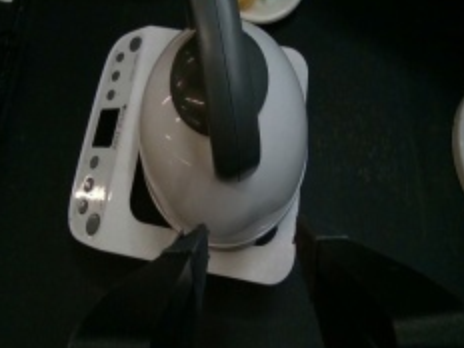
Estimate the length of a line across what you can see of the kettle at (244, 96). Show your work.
True size ≈ 9.6 cm
Edge pixels: (145, 96), (303, 96)
Apparent size = 303 - 145 = 158 px
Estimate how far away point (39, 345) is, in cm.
23.4
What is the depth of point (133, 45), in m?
0.271
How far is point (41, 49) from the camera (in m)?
0.314
